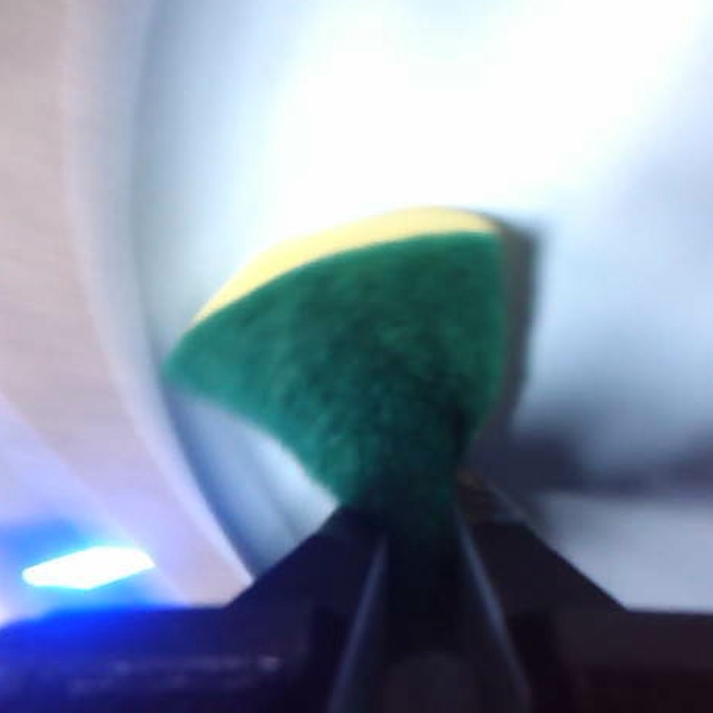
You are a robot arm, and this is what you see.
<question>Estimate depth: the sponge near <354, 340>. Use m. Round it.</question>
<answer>~0.14 m</answer>
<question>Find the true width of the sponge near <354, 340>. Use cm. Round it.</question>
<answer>~6 cm</answer>
